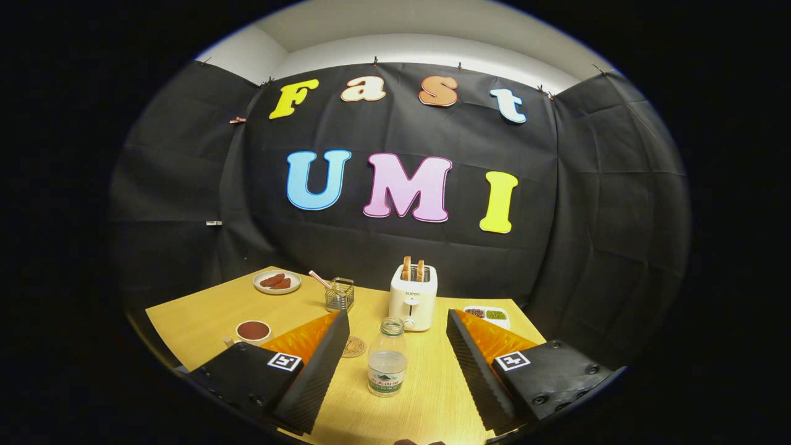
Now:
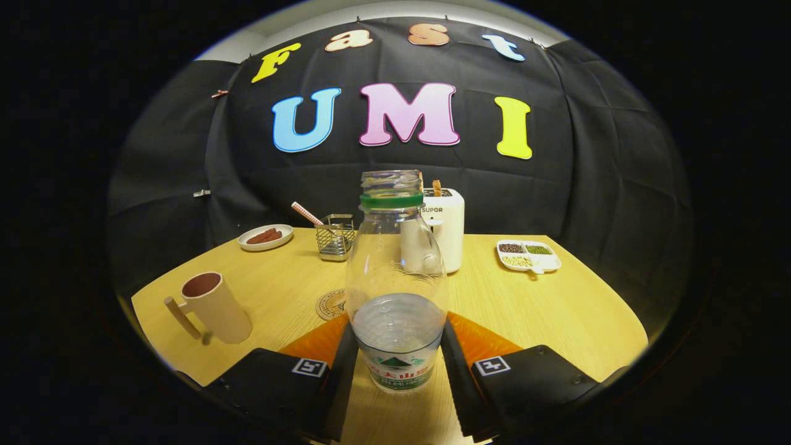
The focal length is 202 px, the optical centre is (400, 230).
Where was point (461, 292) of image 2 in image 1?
[427, 347]
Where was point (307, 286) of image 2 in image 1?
hidden
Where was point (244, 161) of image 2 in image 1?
[257, 203]
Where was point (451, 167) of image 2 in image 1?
[437, 241]
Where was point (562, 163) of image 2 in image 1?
[539, 233]
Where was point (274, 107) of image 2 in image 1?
[289, 158]
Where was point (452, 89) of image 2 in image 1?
[449, 164]
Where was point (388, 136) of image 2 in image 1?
[387, 210]
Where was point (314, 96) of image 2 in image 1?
[326, 155]
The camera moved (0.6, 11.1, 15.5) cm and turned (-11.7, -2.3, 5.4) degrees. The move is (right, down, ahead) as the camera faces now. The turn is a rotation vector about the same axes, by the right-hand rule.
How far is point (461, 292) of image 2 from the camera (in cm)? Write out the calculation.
Same point in image 1: (427, 347)
Lens distortion: too large to triangulate
Depth by eye ≈ 32.7 cm
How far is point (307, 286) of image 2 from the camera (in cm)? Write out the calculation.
Same point in image 1: hidden, so can't triangulate
Depth by eye ≈ 33.6 cm
